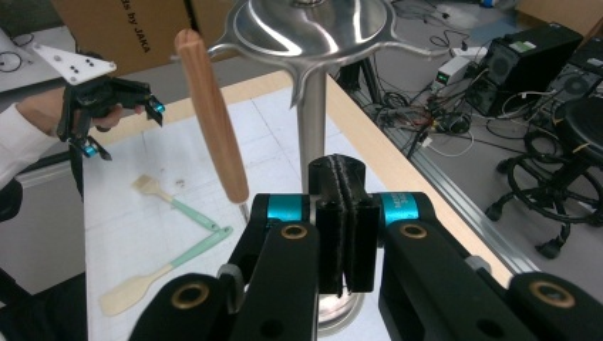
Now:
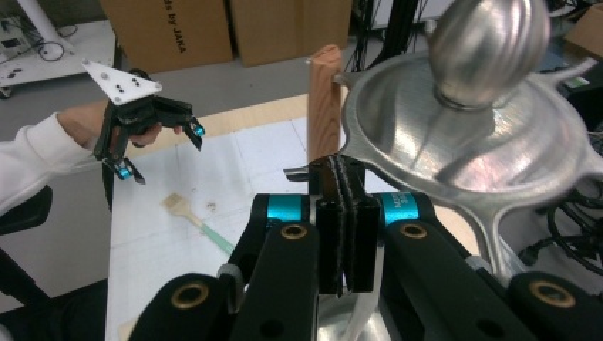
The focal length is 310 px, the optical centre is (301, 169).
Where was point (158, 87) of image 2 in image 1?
[113, 66]
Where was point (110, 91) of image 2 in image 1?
[65, 72]
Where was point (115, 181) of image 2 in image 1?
[85, 170]
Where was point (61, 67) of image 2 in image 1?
[21, 77]
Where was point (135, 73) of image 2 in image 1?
[88, 55]
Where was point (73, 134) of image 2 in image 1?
[35, 122]
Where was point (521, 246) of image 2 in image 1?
[487, 204]
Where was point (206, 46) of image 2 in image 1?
[171, 43]
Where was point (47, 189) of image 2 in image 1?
[17, 185]
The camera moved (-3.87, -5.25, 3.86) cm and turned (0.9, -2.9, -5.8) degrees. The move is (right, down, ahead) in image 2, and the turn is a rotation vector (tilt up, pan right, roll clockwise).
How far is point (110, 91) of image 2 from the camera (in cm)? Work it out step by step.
In image 1: (65, 72)
Lens distortion: small
Without the rotation = (65, 72) rotated by (-0.9, 2.9, 5.8) degrees = (100, 59)
Parallax in y = 59 - 91 = -32 px
Pixels from centre = 59 - 169 = -110 px
Depth = (focal length × move down - pixels from centre × move ahead) / parallax = (310 × (-5.25) - (-110) × 3.86) / (-32) = (-1627.5 - (-424.6)) / (-32) = -1202.9 / (-32) = 37.6 cm
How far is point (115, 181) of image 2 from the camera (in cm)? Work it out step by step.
In image 1: (85, 170)
Lens distortion: small
Without the rotation = (85, 170) rotated by (-0.9, 2.9, 5.8) degrees = (108, 154)
Parallax in y = 154 - 181 = -27 px
Pixels from centre = 154 - 169 = -15 px
Depth = (focal length × move down - pixels from centre × move ahead) / parallax = (310 × (-5.25) - (-15) × 3.86) / (-27) = (-1627.5 - (-57.9)) / (-27) = -1569.6 / (-27) = 58.1 cm
